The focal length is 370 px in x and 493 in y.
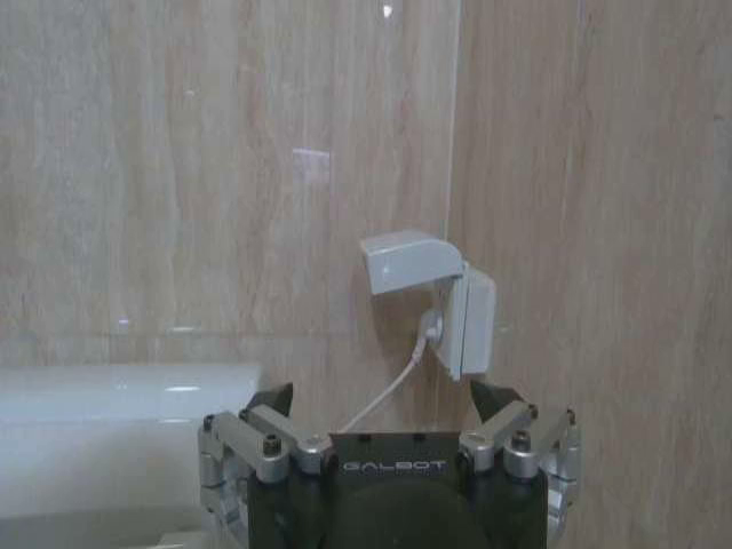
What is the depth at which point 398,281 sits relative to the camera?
0.361 meters

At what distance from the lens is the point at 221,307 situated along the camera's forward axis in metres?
0.454

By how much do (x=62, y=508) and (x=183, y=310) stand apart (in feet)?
0.601

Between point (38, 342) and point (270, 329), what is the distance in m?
0.270

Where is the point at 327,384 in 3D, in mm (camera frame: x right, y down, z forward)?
(-55, 101, 487)

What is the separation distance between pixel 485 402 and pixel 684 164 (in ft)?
0.453

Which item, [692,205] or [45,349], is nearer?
[692,205]

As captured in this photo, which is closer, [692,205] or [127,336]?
[692,205]

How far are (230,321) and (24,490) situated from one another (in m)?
0.212

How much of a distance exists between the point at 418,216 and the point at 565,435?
0.348 meters

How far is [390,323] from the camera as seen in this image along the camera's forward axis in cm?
48.5

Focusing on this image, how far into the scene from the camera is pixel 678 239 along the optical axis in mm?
187

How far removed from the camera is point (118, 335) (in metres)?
0.441

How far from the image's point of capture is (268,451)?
4.83 inches

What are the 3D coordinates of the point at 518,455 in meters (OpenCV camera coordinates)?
(0.049, 0.042, 0.120)

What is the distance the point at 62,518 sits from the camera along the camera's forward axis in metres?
0.315

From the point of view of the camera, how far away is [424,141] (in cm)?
46.7

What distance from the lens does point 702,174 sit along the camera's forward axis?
0.176 m

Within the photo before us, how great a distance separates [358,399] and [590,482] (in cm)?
30.1

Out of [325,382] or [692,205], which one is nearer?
[692,205]

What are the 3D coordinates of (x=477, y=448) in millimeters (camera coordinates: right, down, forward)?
(36, 41, 122)
